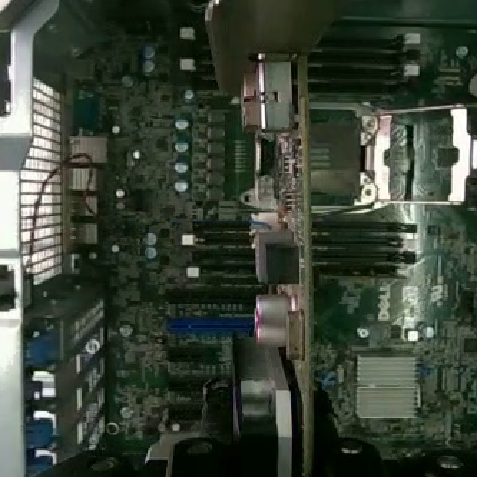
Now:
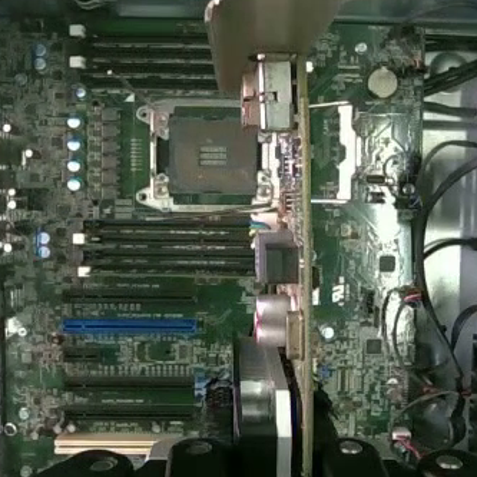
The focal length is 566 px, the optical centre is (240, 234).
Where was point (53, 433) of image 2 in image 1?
[157, 432]
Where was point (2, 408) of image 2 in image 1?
[105, 408]
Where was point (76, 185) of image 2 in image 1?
[183, 186]
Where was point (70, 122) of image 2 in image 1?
[178, 124]
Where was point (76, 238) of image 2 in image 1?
[185, 239]
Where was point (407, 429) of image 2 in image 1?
out of view
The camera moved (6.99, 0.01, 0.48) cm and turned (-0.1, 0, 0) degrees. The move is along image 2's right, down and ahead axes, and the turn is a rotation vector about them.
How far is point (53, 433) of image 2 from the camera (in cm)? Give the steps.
Same point in image 1: (157, 432)
Lens distortion: small
With the camera's turn undone = (157, 432) rotated by (0.1, 0, 0) degrees = (157, 431)
Disparity in x = 157 - 53 = 104 px
Pixels from centre = 157 - 240 = -83 px
Depth = (focal length · move right - pixels from centre · move ahead) / disparity = (566 · 6.99 - (-83) · 0.48) / 104 = (3956.34 - (-39.84)) / 104 = 3996.18 / 104 = 38.4 cm
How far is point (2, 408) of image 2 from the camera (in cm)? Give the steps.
Same point in image 1: (105, 408)
Lens distortion: small
With the camera's turn undone = (105, 408) rotated by (0.1, 0, 0) degrees = (105, 407)
Disparity in x = 105 - 2 = 103 px
Pixels from centre = 105 - 240 = -135 px
Depth = (focal length · move right - pixels from centre · move ahead) / disparity = (566 · 6.99 - (-135) · 0.48) / 103 = (3956.34 - (-64.8)) / 103 = 4021.14 / 103 = 39.0 cm
